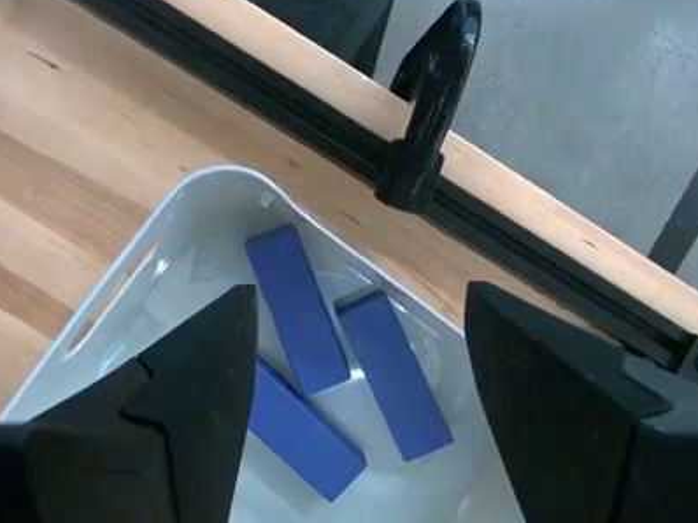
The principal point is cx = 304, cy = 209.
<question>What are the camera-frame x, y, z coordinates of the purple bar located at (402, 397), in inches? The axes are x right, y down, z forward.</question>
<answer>(1.6, 3.5, 10.5)</answer>
